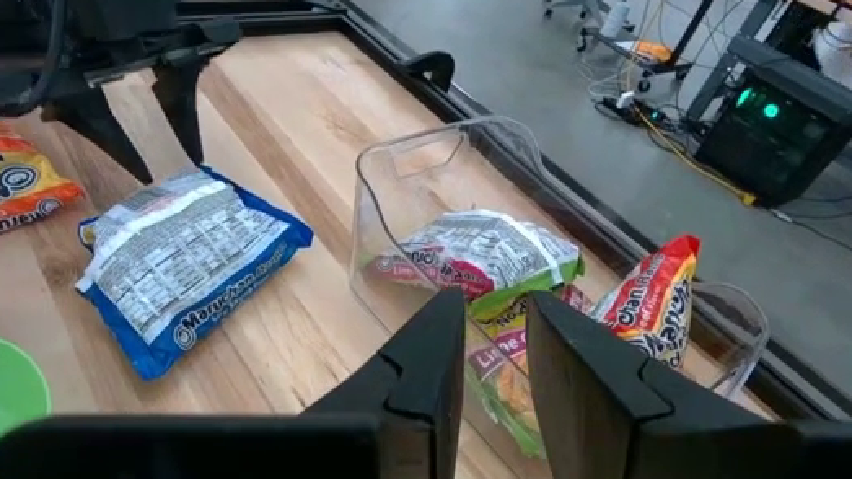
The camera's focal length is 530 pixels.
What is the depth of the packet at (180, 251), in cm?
34.3
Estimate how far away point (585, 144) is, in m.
2.60
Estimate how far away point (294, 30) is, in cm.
67.4
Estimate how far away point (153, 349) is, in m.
0.29
